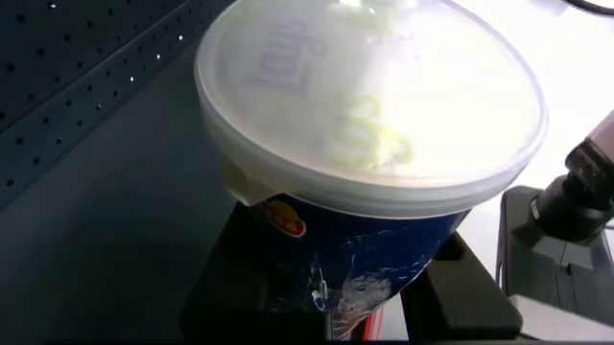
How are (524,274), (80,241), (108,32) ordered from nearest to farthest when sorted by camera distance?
(80,241) → (108,32) → (524,274)

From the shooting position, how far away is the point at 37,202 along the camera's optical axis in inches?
10.20

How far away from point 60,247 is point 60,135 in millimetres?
104

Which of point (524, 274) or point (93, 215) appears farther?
point (524, 274)

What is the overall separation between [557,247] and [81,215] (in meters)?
0.53

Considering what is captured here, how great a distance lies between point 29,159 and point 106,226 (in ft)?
0.28

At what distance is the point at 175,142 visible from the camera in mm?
317

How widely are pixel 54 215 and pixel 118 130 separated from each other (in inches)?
4.04

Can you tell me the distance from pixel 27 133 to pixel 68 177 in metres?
0.05

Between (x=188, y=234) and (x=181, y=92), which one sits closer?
(x=188, y=234)

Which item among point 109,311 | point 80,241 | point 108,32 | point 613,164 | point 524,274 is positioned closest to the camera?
point 109,311

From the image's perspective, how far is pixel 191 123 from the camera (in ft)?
1.11

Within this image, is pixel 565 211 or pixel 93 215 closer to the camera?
pixel 93 215

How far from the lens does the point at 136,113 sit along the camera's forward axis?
33.8 cm

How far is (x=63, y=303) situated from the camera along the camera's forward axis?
216 mm

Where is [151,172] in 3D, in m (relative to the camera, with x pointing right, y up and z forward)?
(-0.141, 0.005, 0.291)

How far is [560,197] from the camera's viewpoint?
394 mm

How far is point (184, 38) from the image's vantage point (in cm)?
41.2

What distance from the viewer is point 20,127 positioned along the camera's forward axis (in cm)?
24.4

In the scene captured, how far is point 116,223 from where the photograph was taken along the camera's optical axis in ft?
0.84

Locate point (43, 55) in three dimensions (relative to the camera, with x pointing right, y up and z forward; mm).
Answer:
(-202, 96, 244)

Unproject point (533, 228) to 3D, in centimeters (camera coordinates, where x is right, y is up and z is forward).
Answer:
(31.1, -6.7, 42.4)

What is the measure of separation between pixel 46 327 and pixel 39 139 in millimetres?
150
